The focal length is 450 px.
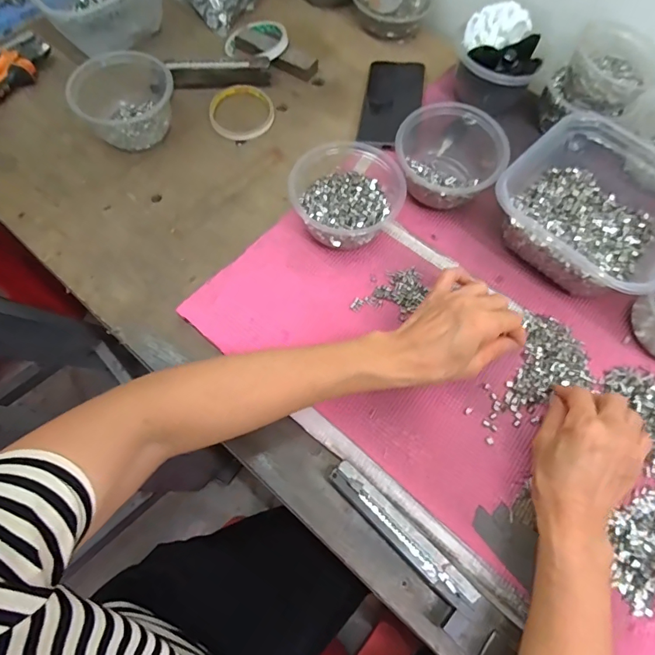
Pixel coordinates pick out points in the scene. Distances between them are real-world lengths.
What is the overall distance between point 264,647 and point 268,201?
520 mm

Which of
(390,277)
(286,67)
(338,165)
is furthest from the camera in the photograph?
(286,67)

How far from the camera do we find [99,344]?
3.280 ft

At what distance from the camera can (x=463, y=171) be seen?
52.8 cm

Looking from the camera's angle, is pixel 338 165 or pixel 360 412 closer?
pixel 360 412

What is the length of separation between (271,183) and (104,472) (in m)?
0.37

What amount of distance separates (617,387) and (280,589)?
43.8 centimetres

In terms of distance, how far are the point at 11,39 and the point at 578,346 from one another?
801 mm

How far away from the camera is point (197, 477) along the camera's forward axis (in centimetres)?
98.7

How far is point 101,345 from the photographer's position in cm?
100.5

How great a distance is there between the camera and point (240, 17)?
63.9 cm

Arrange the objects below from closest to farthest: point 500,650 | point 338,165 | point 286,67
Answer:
point 500,650 → point 338,165 → point 286,67

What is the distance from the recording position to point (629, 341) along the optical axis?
1.480 feet

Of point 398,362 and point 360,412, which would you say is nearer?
point 398,362

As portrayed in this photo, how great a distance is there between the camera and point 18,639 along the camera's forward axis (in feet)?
0.69

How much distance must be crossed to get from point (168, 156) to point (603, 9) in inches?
20.86

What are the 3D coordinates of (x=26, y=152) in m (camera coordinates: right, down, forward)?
(-0.358, -0.208, 0.530)

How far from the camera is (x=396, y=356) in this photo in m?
0.37

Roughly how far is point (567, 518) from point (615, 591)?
0.10 m

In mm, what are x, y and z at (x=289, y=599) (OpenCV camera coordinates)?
(-46, 328, 537)

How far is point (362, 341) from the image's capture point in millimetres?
374

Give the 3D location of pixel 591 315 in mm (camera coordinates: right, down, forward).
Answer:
(274, -12, 462)

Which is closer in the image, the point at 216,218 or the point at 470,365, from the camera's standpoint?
the point at 470,365
